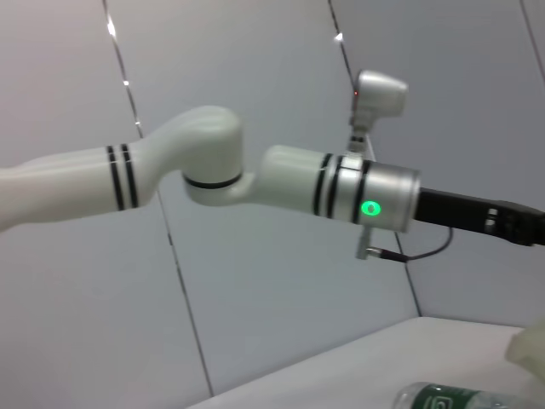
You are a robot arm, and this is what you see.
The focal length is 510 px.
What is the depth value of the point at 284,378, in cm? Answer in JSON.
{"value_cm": 81.8}
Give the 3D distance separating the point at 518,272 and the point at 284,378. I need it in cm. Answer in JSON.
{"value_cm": 38.1}
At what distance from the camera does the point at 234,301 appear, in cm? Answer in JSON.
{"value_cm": 87.6}
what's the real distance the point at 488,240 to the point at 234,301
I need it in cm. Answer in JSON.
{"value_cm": 41.3}
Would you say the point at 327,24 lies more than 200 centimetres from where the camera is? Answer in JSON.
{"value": false}
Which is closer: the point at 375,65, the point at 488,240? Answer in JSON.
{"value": "point at 488,240"}
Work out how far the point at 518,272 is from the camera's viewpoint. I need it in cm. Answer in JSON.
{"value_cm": 70.4}
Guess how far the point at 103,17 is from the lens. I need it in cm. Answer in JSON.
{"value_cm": 85.5}
